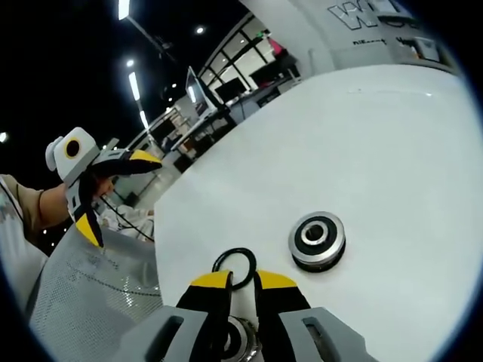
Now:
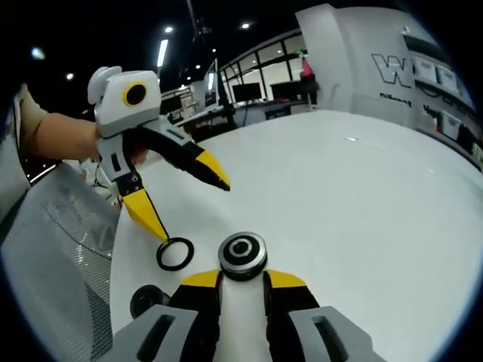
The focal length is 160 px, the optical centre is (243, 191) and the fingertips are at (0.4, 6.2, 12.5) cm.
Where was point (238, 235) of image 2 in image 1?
[308, 218]
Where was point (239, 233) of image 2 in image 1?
[307, 216]
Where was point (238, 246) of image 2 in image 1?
[311, 231]
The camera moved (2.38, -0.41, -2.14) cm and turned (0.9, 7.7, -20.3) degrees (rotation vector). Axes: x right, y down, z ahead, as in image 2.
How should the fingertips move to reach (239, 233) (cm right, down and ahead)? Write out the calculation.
In image 1: (307, 216)
Lens distortion: small
Without the rotation = (307, 216) rotated by (-0.9, -7.7, 20.3) degrees = (271, 234)
Shift in x = 271 - 239 = 32 px
Pixels from centre = 271 - 243 = 28 px
Depth = (focal length × move right - pixels from centre × move ahead) / shift = (160 × 2.38 - 28 × (-2.14)) / 32 = (380.8 - (-59.92)) / 32 = 440.72 / 32 = 13.8 cm
Right of the camera = (x - centre x) × depth / focal length = (239 - 243) × 13.8 / 160 = -0.3 cm
Down from the camera = (y - centre y) × depth / focal length = (233 - 191) × 13.8 / 160 = 3.6 cm
Offset = (right, down, depth) - fingertips = (-0.3, 3.6, 13.8) - (0.4, 6.2, 12.5) = (-0.7, -2.6, 1.3) cm
Would the fingertips close on that exact spot? no
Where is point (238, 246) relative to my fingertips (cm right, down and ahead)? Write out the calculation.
In image 1: (311, 231)
Lens distortion: too large to triangulate
Depth ≈ 13.2 cm
Right of the camera ≈ -0.4 cm
Down from the camera ≈ 4.7 cm
Offset = (right, down, depth) - fingertips = (-0.4, 4.7, 13.2) - (0.4, 6.2, 12.5) = (-0.8, -1.5, 0.7) cm
Would the fingertips close on that exact spot? maybe
